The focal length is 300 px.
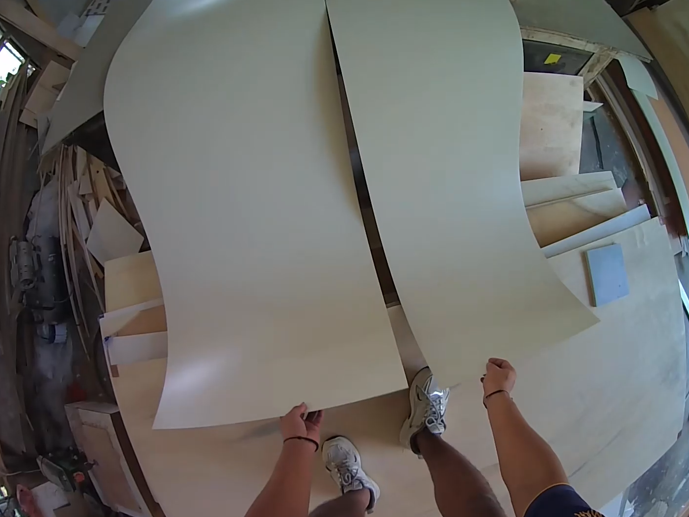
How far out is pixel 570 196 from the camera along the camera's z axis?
996 mm

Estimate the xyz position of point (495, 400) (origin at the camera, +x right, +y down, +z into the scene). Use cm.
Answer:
(27.5, 26.8, 47.1)

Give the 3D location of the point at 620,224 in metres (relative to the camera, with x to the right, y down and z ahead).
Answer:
(1.079, -0.136, 0.818)

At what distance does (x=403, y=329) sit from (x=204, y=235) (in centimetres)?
57.8

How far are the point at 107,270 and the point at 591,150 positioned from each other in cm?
273.3

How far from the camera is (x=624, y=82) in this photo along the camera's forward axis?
44.79 inches

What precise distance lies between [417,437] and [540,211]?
89.2 cm

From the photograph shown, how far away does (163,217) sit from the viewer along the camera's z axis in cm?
78.5

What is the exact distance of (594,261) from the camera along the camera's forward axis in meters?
0.784

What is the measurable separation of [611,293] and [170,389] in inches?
57.88

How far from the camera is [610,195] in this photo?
0.948m

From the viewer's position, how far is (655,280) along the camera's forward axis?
0.745 metres

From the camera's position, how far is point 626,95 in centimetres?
115.6

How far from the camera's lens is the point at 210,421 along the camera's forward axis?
2.036ft

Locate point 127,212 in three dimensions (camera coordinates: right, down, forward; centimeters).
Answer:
(-117.6, -24.1, 131.1)

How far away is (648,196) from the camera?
117.7cm

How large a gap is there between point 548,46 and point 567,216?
2.269ft

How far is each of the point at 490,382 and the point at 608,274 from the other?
723 millimetres
